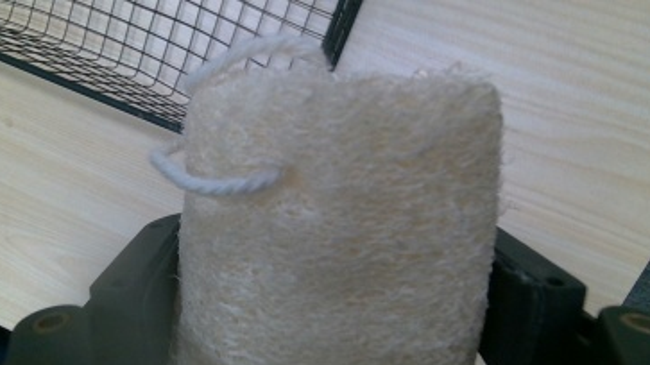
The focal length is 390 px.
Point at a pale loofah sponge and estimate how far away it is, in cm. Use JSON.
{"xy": [335, 262], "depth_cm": 6.1}
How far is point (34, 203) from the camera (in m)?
0.27
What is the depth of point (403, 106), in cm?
5.5
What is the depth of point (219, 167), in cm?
6.2
